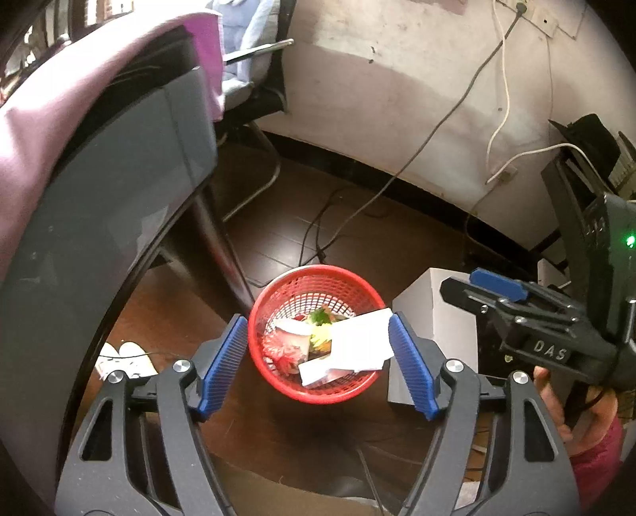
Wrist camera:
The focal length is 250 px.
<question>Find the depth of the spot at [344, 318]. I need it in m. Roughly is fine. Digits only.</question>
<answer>0.38</answer>
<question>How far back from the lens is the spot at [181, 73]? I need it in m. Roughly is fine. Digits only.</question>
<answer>0.07</answer>
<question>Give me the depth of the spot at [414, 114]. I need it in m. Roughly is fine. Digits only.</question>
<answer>0.63</answer>
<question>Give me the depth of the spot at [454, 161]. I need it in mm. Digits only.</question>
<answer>696</answer>
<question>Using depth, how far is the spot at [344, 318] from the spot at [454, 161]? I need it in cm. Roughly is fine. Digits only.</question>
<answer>67</answer>
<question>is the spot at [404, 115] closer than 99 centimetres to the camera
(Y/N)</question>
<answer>Y.</answer>
